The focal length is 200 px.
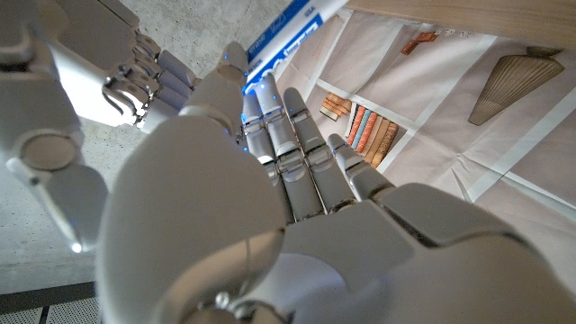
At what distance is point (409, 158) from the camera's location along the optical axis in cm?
42.9

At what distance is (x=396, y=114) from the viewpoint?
468 millimetres

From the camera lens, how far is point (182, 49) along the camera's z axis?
2.254 ft

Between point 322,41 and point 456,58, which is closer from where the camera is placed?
point 456,58

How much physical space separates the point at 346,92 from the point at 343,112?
0.057 meters

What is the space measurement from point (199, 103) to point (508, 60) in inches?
20.38

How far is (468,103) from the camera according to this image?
1.231 feet

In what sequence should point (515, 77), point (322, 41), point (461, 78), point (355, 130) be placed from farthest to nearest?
point (322, 41) → point (355, 130) → point (461, 78) → point (515, 77)

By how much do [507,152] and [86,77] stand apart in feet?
1.715

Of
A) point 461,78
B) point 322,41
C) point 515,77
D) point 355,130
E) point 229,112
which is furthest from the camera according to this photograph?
point 322,41

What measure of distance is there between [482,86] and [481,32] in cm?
9.6

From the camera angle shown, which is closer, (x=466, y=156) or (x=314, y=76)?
(x=466, y=156)

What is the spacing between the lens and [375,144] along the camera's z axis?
0.491 m

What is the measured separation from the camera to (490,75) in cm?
35.8

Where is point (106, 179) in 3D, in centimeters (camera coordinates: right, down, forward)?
(-71.2, 4.6, 80.7)

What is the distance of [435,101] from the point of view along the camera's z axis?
1.363ft

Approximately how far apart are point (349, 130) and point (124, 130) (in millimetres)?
794

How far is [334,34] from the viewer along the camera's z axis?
0.649 metres

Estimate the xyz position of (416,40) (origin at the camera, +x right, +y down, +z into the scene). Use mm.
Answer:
(305, -267, 461)

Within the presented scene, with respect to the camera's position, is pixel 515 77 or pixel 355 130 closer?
pixel 515 77

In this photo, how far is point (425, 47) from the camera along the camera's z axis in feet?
1.460

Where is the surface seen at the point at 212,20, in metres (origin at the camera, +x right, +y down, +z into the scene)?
(-0.241, -0.460, 0.683)

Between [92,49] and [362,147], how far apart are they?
20.05 inches
